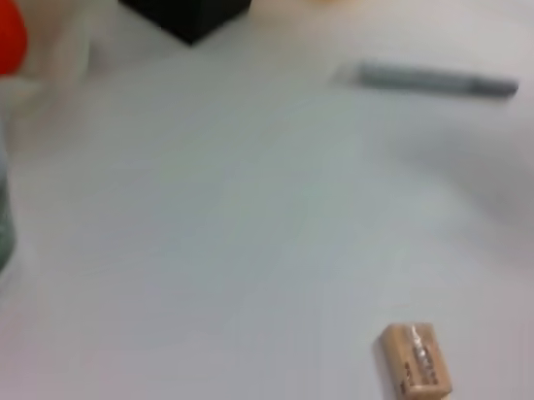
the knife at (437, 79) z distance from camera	0.41 m
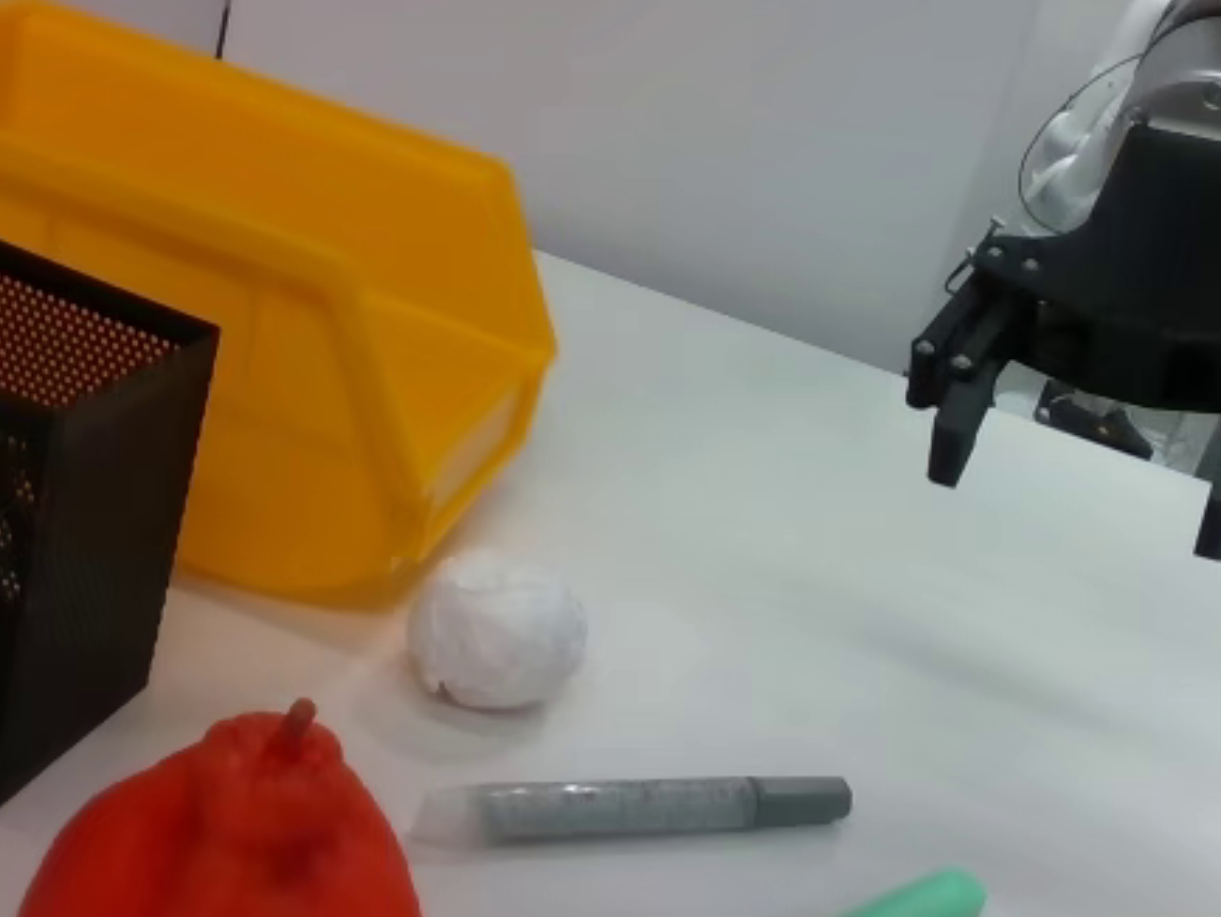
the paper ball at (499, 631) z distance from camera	0.49 m
